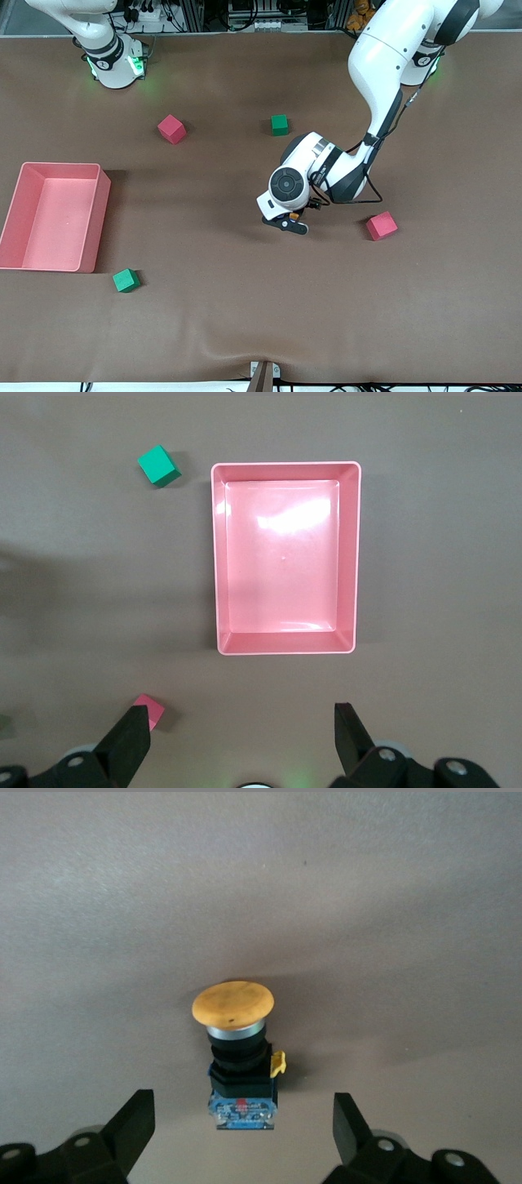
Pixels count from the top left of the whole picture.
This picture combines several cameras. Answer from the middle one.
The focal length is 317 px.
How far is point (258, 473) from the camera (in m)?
0.561
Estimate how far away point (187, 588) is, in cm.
64.1
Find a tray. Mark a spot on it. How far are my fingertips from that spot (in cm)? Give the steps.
Where the fingertips would meet: at (242, 708), depth ≈ 16.4 cm
Tray: at (286, 641), depth ≈ 61.4 cm
Forward = object depth - fingertip depth = 61.4 - 16.4 = 45.0 cm
Right of the fingertips ≈ 5.7 cm
Down from the fingertips ≈ 3.3 cm
Total distance = sqrt(forward^2 + right^2 + down^2) = sqrt(45.0^2 + 5.7^2 + 3.3^2) = 45.5 cm
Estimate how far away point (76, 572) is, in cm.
63.8
